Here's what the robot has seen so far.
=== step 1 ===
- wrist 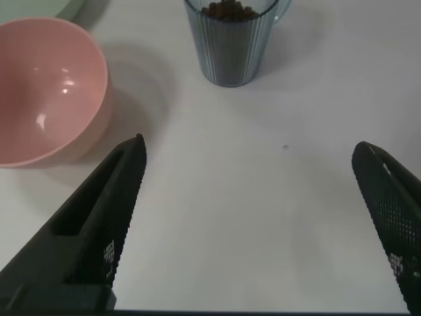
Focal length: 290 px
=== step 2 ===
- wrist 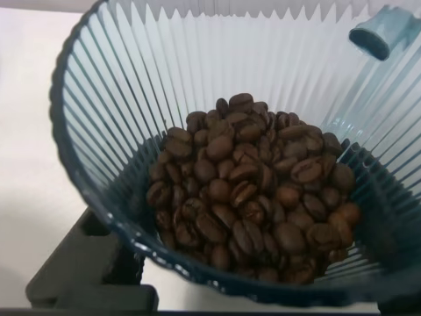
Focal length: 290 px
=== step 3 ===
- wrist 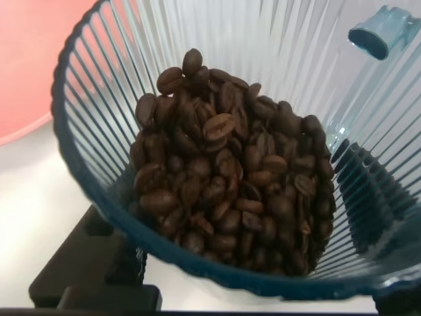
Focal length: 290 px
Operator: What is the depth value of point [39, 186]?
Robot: 198 millimeters
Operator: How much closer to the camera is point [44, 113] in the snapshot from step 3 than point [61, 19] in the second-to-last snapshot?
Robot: 123 millimeters
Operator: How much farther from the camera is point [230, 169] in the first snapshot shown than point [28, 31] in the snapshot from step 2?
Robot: 64 millimeters
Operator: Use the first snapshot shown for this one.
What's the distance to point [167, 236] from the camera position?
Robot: 287 millimeters
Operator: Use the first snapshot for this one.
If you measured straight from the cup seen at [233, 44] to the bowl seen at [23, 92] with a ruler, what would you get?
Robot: 232 millimeters
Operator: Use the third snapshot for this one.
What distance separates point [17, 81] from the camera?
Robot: 151 millimeters
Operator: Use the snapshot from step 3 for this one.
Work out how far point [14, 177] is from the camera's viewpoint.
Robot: 187 millimeters
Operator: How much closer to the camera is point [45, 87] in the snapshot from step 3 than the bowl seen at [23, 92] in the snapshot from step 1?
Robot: 175 millimeters
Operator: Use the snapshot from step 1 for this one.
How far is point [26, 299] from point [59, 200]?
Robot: 265 millimeters
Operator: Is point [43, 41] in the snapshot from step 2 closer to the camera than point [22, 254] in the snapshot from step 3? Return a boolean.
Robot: false
